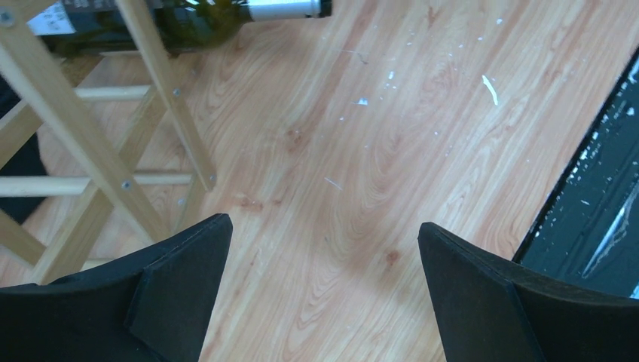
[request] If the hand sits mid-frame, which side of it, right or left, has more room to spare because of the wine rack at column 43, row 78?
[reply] right
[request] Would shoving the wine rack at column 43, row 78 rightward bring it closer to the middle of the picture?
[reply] yes
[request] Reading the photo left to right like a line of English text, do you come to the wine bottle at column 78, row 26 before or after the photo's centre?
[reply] before
